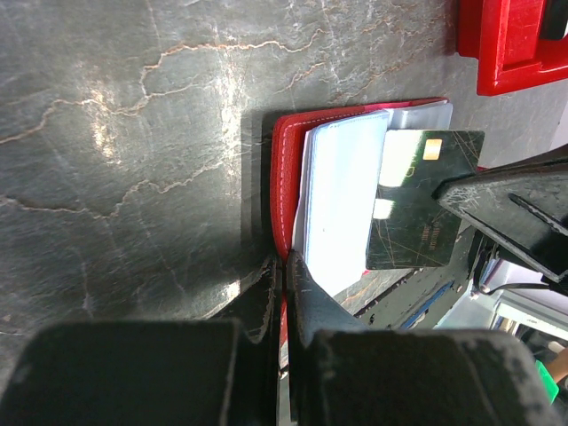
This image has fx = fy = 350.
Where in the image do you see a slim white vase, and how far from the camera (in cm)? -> not in view
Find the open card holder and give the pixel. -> x=282, y=169
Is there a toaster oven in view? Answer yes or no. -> no
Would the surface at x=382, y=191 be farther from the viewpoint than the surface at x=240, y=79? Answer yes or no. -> yes
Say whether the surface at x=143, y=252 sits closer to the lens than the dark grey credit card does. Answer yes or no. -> yes
